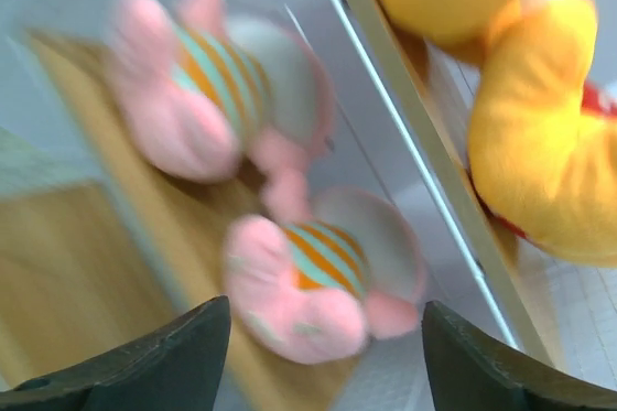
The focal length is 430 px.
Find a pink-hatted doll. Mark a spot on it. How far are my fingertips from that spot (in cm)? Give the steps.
Where the fingertips would meet: pixel (323, 308), depth ≈ 14.9 cm
Pink-hatted doll: pixel (214, 88), depth ≈ 24.2 cm
Forward = object depth - fingertip depth = 24.2 - 14.9 = 9.3 cm
Right of the fingertips ≈ -6.5 cm
Down from the fingertips ≈ -11.1 cm
Distance = √(forward² + right² + down²) = √(9.3² + (-6.5)² + (-11.1)²) = 15.9 cm
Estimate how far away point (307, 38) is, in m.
0.386
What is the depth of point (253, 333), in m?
0.267
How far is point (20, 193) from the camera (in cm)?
43.1
